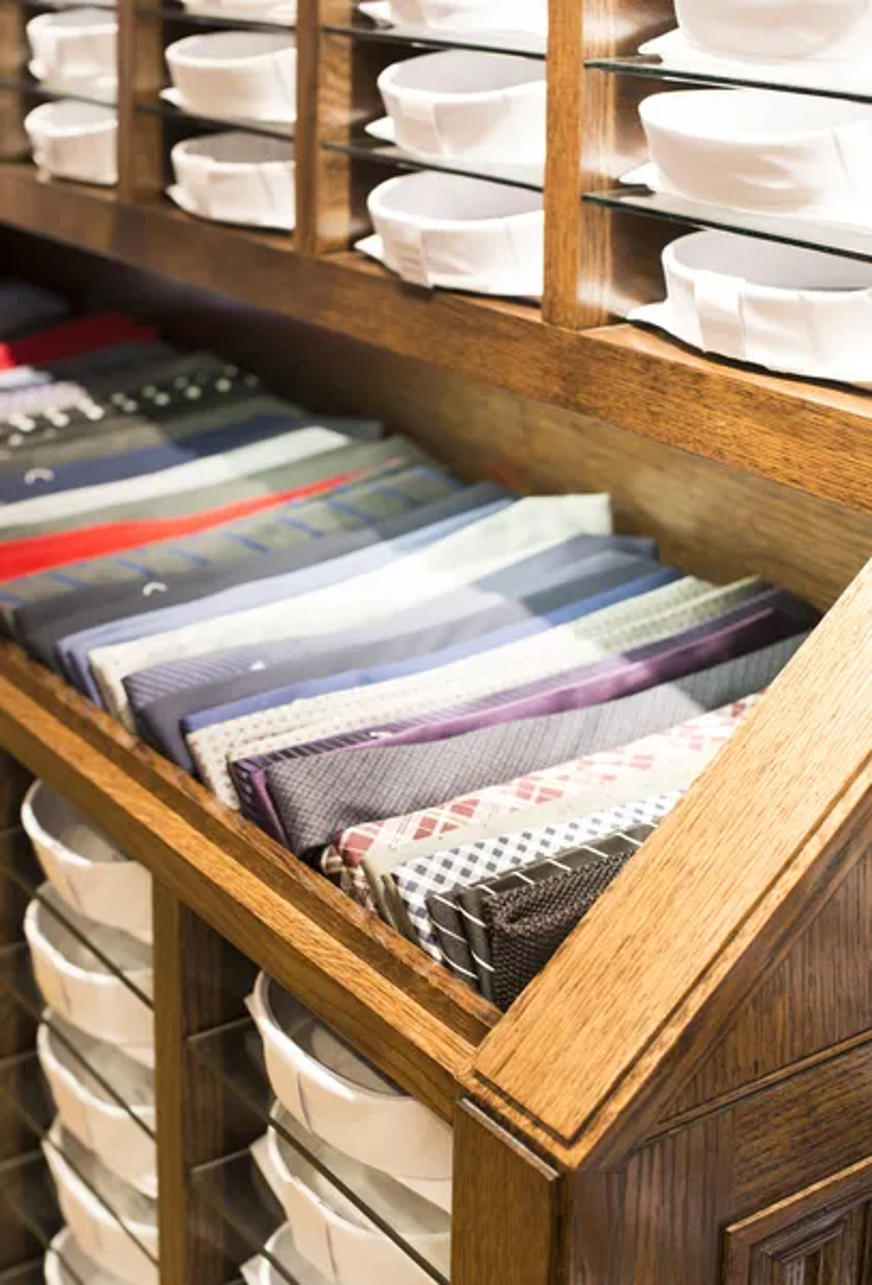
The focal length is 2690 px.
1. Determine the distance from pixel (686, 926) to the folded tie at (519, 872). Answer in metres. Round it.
It comes to 0.2 m.
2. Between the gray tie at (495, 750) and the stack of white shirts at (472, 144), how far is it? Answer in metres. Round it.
~0.4 m
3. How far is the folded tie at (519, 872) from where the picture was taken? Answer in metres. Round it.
1.6 m from the camera.
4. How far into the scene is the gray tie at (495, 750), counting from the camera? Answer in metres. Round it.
Looks like 1.8 m.
